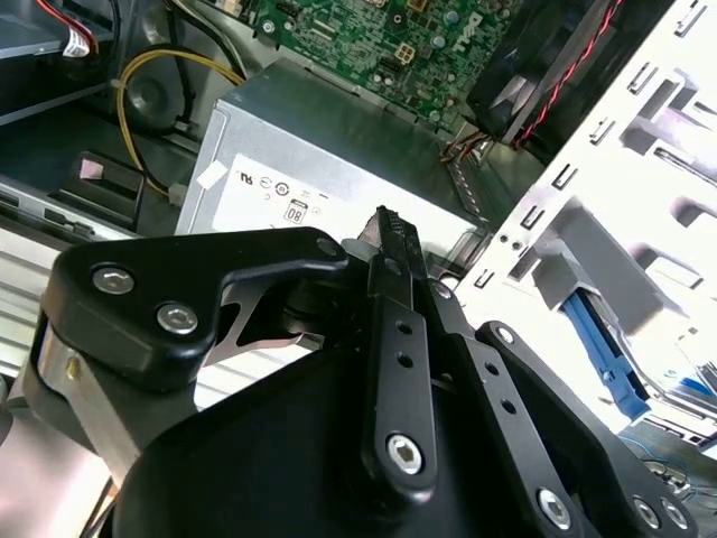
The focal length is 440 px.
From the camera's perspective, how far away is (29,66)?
0.24 metres

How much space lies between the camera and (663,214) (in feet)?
1.22

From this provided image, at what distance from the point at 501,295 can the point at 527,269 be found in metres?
0.07

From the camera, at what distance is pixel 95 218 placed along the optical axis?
0.707 feet

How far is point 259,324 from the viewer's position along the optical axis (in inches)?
4.36

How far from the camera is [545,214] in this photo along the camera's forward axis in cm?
19.6

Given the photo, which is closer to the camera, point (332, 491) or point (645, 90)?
point (332, 491)

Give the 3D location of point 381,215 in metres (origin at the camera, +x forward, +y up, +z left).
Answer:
(0.155, 0.018, -0.008)

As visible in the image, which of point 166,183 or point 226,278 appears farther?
point 166,183

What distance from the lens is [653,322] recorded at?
25.8cm

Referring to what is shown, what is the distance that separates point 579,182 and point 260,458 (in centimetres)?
17.7

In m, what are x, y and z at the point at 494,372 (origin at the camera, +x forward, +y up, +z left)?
(0.092, -0.022, -0.029)

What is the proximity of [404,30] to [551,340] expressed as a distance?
330 mm

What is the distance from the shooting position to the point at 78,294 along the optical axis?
0.07 metres

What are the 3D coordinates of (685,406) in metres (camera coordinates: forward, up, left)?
(0.286, -0.091, -0.214)

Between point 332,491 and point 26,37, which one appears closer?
point 332,491

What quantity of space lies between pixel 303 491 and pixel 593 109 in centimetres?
17.6

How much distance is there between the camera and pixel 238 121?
19.4 cm

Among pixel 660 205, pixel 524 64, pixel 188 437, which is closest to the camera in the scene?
pixel 188 437

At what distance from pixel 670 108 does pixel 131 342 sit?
380mm

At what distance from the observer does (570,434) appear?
9.0cm

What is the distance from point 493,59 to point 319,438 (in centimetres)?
24.9

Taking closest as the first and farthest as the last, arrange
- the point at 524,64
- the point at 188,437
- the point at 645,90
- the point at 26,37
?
1. the point at 188,437
2. the point at 645,90
3. the point at 524,64
4. the point at 26,37
